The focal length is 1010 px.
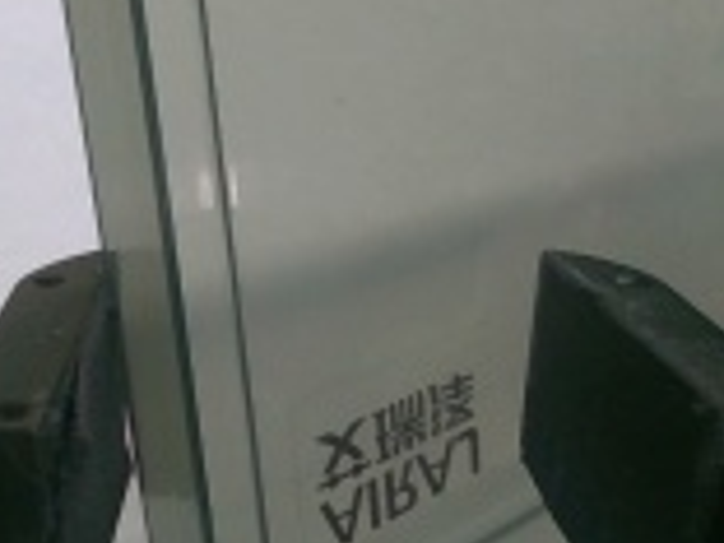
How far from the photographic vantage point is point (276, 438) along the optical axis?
101 mm

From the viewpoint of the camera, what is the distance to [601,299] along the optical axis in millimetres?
90

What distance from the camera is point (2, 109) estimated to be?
19.3cm

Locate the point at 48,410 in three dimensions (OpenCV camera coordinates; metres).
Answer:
(-0.023, 0.010, 0.072)

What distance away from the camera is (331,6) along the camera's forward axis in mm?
103

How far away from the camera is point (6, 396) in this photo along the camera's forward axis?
7.3 centimetres

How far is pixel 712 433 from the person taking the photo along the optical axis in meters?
0.074

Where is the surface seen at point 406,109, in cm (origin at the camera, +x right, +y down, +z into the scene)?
(0.4, -1.8, 11.4)

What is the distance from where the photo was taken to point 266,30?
0.321 ft

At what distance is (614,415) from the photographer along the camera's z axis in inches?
3.41

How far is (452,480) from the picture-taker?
0.413 ft
